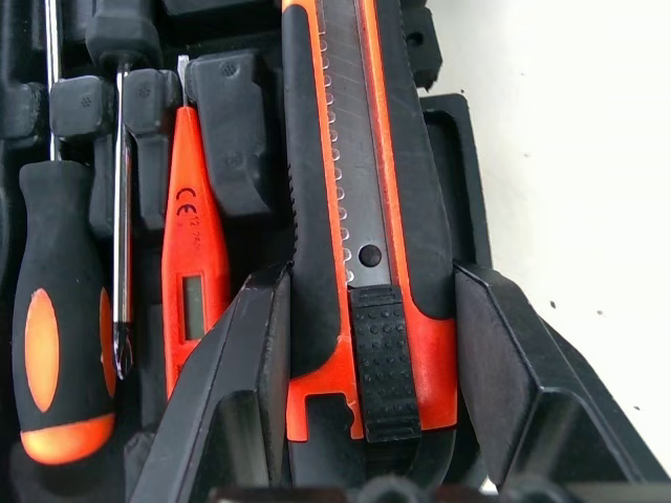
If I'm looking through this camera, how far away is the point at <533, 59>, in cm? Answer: 14 centimetres
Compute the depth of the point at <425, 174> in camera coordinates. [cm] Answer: 10 centimetres
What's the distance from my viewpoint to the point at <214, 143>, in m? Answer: 0.12 metres
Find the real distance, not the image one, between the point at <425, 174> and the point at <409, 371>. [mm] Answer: 48 millimetres
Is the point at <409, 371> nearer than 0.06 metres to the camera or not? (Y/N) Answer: N
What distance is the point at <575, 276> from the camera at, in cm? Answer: 13 centimetres
